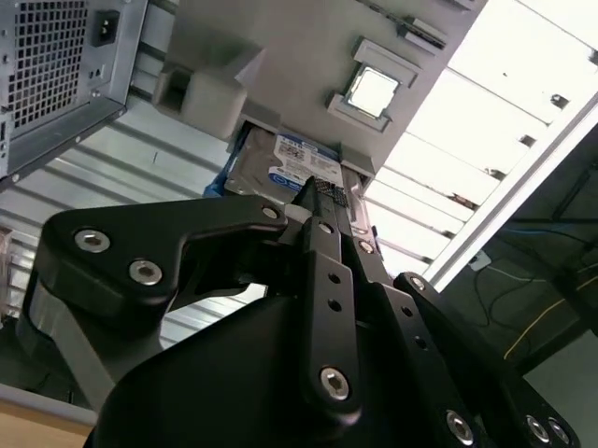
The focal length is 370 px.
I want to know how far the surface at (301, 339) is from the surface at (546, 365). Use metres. 2.131
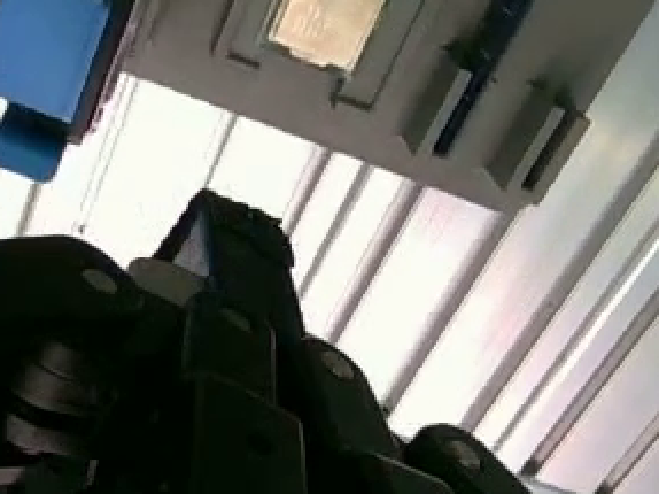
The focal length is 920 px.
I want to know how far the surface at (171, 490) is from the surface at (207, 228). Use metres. 0.076
